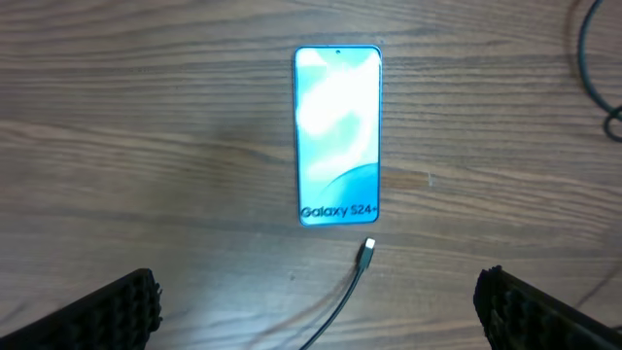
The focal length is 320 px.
What's the vertical misalignment between the gripper heading and the phone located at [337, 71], seen in the wrist cam (inches)?
1.3 in up
How big is the sideways gap from the hand to the phone, and which way (inches)?
0.9 in right
Distance from the jaw tips to the phone along the approach axis (inches)?
8.2 in
